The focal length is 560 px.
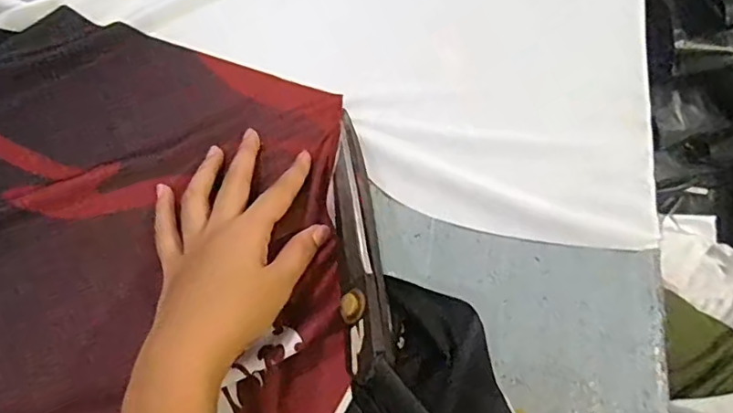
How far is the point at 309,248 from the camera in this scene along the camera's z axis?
32.9 cm

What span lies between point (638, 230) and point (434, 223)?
5.05 inches

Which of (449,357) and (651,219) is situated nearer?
(449,357)

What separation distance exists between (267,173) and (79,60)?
172 millimetres

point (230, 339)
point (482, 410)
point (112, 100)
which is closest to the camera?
point (230, 339)

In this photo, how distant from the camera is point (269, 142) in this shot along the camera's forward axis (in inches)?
14.62

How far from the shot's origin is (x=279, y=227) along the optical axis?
32.4 cm

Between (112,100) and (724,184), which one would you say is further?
(724,184)

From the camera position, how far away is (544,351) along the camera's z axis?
0.33 meters

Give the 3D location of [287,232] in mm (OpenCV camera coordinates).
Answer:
(-47, 15, 327)

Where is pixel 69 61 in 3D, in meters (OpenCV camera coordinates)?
(-0.216, -0.106, 0.392)

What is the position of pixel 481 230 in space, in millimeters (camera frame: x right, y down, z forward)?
(72, 14, 357)

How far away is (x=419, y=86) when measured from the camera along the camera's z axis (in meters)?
0.40

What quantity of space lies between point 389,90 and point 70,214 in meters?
0.23

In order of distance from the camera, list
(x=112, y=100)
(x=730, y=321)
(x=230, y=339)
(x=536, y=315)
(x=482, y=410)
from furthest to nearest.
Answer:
(x=730, y=321), (x=112, y=100), (x=536, y=315), (x=482, y=410), (x=230, y=339)

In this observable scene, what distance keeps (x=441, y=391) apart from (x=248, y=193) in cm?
15.7

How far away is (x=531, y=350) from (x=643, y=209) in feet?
0.39

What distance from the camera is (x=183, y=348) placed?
255mm

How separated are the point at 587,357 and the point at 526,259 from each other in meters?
0.06

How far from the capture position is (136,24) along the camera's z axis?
0.41 m

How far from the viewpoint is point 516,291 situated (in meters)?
0.34

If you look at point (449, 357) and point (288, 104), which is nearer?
point (449, 357)

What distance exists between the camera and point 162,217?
340mm
